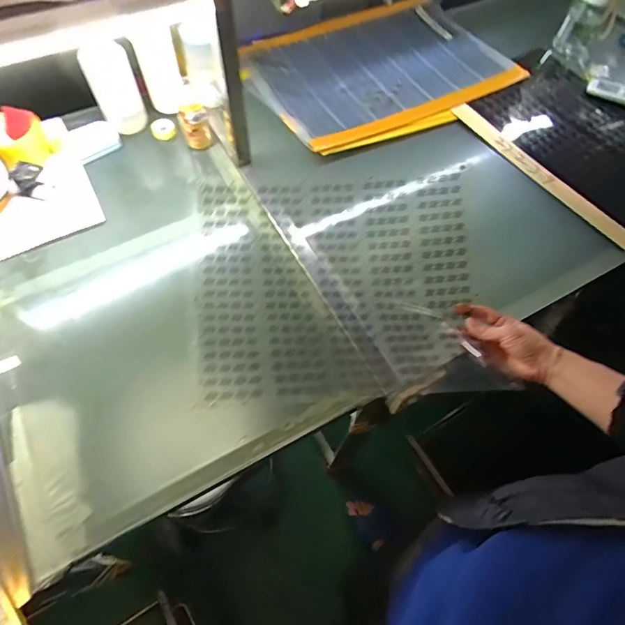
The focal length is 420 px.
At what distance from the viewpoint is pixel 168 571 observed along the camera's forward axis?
111.1 cm

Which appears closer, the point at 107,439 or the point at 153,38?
the point at 107,439

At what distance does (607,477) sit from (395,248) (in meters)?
0.403

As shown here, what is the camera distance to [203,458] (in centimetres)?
60.6

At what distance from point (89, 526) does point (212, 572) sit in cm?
79.6

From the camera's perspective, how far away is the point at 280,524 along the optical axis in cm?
124.1

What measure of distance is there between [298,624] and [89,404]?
99.0 cm

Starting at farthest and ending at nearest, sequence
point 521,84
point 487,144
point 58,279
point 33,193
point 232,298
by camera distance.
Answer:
1. point 521,84
2. point 487,144
3. point 33,193
4. point 58,279
5. point 232,298

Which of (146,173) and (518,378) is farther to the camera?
(146,173)

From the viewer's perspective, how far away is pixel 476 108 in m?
0.897

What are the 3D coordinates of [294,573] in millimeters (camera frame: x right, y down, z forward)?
(-54, 755, 1214)

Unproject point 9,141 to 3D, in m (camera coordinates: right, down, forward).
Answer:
(-0.537, -0.302, 0.741)

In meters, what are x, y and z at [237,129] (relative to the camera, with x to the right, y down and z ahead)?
(-0.131, -0.320, 0.731)

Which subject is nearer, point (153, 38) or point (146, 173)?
point (153, 38)

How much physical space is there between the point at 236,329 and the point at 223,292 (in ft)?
0.198

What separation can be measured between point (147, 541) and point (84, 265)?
0.804 metres

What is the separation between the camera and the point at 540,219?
0.705m

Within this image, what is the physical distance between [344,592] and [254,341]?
104.8cm

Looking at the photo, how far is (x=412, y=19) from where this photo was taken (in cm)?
107.9

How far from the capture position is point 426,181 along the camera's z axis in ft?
1.971

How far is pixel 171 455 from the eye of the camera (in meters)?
0.596

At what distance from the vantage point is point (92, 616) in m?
0.969

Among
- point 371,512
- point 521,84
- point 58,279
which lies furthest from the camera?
point 371,512
